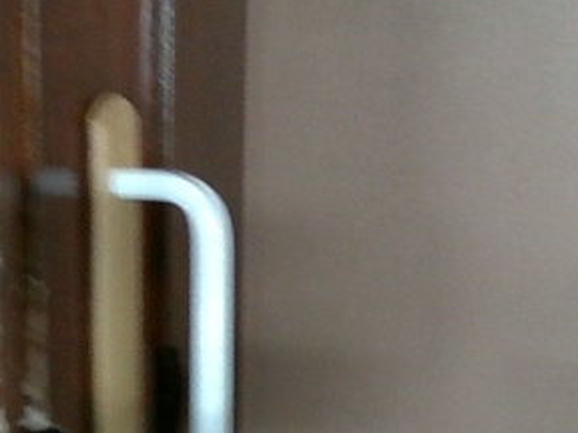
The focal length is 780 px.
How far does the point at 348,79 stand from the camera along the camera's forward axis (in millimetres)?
360

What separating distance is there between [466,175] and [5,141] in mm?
231

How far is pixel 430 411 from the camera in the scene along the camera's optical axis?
36.9cm

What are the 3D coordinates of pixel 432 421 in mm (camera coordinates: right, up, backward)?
(69, -99, -369)

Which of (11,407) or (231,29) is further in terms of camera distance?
(231,29)

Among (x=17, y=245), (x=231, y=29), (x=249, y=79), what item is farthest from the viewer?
(x=249, y=79)

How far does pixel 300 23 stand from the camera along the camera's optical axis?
0.36m

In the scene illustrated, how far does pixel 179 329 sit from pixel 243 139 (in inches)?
5.15

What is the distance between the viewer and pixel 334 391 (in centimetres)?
37.7

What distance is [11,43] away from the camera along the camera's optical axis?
0.564ft

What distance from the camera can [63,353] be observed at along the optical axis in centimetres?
20.1

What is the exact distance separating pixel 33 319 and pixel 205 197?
0.184 ft

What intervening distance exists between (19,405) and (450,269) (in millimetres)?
225

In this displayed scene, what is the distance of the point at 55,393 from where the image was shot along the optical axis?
0.648ft

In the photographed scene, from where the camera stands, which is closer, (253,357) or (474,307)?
(474,307)

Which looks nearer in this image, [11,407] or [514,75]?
[11,407]

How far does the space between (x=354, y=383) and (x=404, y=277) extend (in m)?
0.06

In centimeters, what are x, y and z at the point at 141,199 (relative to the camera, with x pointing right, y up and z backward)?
(-4.2, 0.5, -22.9)

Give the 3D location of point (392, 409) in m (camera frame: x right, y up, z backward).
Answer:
(0.050, -0.093, -0.372)

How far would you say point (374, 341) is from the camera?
37.1cm

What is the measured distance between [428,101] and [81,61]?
19.1 cm

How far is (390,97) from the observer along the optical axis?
35.7 centimetres

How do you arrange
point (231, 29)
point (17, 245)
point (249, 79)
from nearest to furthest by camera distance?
point (17, 245) < point (231, 29) < point (249, 79)
